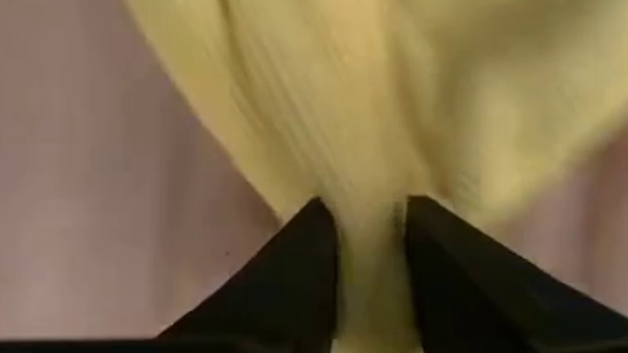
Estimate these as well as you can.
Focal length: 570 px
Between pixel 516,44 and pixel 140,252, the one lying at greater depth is pixel 140,252.
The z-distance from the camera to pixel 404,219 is 4.2 inches.
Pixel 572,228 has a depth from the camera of 4.7 inches.
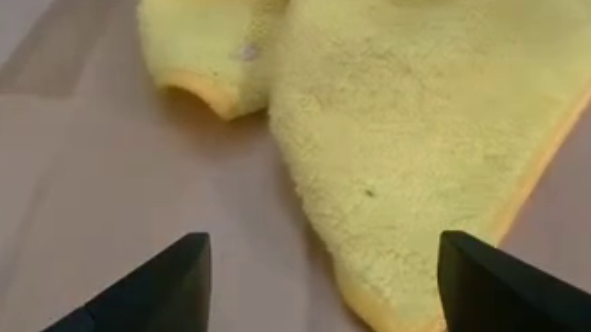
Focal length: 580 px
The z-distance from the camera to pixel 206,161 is 6.7 inches.
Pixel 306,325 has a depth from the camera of 5.6 inches.
